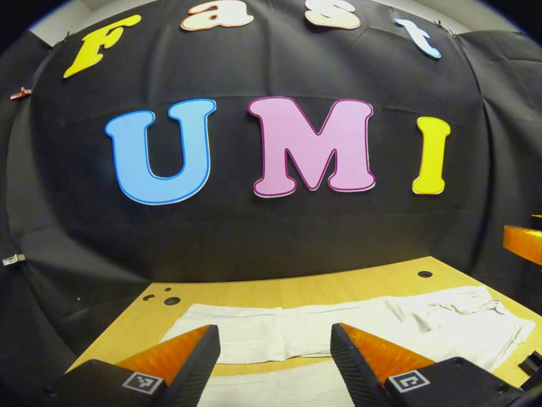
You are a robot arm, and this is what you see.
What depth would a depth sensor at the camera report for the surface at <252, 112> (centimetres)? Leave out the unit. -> 54.2
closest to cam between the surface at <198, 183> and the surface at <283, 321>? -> surface at <283, 321>
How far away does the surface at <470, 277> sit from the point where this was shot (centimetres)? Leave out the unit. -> 52.1
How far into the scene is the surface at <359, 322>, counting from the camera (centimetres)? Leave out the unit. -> 43.5
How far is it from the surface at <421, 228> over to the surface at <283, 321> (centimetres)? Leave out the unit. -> 55.4
